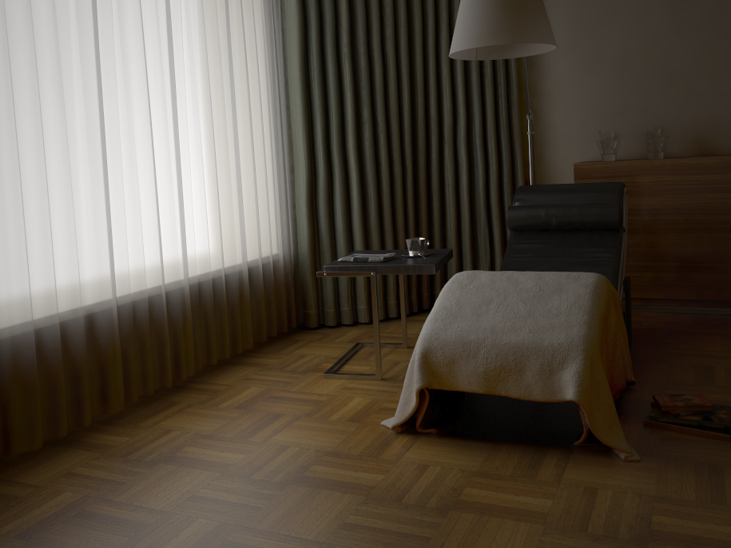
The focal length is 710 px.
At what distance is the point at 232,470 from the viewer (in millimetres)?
2397

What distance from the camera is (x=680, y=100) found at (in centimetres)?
428

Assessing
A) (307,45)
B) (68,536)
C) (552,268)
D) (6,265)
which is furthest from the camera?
(307,45)

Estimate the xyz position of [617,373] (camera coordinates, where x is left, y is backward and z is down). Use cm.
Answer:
(-94, -265, 37)

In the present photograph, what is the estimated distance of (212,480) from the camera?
2328mm

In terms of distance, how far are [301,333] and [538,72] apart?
91.5 inches

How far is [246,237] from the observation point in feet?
12.3

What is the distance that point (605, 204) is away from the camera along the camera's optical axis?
348 centimetres

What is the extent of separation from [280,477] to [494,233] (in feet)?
8.65

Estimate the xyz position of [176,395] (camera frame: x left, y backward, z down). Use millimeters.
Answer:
(834, -3197, 531)

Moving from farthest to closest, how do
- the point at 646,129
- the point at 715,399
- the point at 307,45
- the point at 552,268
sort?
the point at 646,129 → the point at 307,45 → the point at 552,268 → the point at 715,399

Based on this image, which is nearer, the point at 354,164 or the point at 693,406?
the point at 693,406

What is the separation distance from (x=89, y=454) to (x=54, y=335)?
44cm

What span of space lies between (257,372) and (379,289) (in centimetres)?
109

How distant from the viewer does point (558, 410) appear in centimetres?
274

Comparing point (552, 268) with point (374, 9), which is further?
point (374, 9)

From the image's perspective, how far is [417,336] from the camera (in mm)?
3944

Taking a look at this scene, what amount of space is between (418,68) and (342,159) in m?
0.76

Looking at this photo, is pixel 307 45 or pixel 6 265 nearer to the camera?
pixel 6 265

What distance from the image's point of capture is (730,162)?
384 cm

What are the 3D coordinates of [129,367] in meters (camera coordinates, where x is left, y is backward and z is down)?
(0.98, -2.99, 0.38)

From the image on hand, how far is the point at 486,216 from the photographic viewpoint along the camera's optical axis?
4.49 meters

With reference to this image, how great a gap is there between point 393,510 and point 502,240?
2741 millimetres
